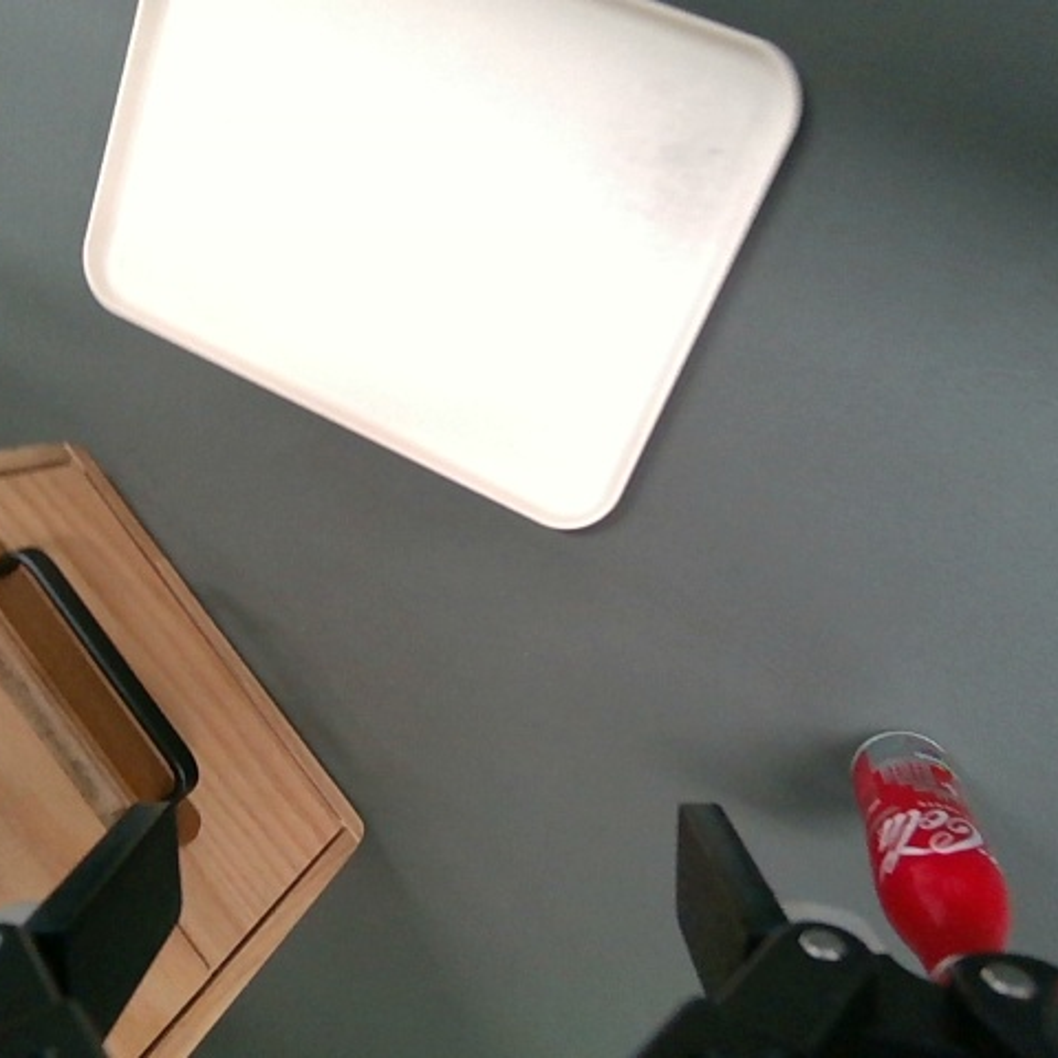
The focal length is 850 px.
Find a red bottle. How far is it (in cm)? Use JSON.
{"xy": [942, 891], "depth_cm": 34.7}
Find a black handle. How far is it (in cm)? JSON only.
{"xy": [31, 560], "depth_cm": 46.5}
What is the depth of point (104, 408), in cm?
58.2
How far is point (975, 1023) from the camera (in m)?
0.086
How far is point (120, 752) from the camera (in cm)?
47.0
